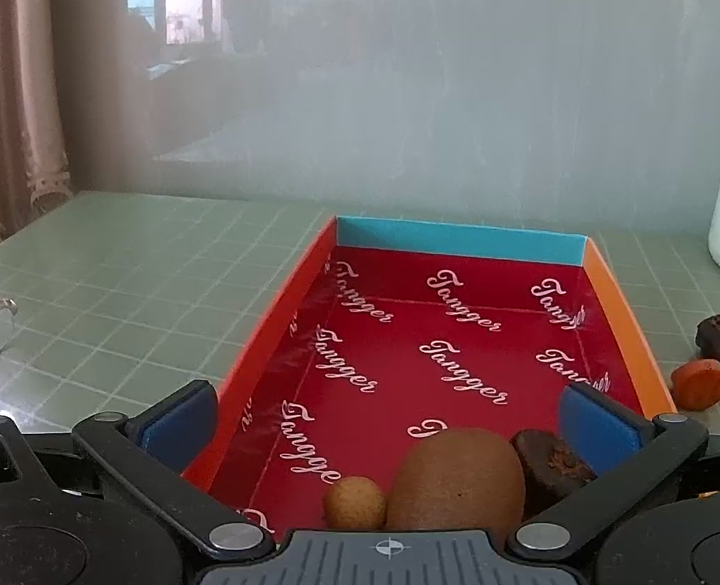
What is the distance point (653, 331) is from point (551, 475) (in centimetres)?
18.8

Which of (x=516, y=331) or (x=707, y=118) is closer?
(x=516, y=331)

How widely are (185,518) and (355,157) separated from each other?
483mm

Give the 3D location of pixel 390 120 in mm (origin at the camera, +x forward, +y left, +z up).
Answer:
(492, -28, 168)

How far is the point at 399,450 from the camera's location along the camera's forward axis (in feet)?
0.762

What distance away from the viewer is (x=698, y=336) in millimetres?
276

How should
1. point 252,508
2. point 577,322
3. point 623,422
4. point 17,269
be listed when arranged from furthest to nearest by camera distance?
point 17,269 → point 577,322 → point 252,508 → point 623,422

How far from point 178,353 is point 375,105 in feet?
1.039

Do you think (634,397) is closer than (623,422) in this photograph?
No

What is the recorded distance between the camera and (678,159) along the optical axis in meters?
0.430

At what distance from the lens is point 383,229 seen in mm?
329

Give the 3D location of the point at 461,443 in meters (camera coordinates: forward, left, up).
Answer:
(0.174, -0.034, -0.053)

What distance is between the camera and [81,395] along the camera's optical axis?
257 millimetres

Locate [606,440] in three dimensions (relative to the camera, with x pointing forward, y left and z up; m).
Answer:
(0.106, -0.056, -0.035)

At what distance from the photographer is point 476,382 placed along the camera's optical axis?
273 mm

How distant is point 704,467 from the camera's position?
0.260 feet

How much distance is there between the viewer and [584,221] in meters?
0.486

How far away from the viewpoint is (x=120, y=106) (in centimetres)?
56.0

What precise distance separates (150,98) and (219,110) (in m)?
0.096

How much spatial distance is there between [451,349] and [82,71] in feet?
1.859

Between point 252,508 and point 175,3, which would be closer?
point 252,508

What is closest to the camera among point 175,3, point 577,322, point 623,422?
point 623,422

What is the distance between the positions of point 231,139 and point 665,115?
45.2 cm
